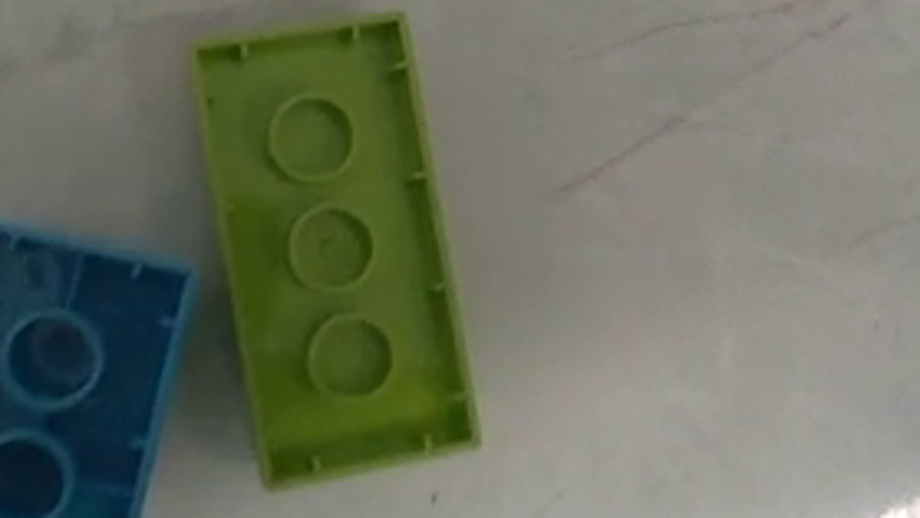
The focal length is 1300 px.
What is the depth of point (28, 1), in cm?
18.9
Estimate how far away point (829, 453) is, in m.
0.210
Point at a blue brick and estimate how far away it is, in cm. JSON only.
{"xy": [21, 480], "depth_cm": 16.6}
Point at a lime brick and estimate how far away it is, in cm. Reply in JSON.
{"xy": [337, 245], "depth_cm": 18.7}
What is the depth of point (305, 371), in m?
0.185
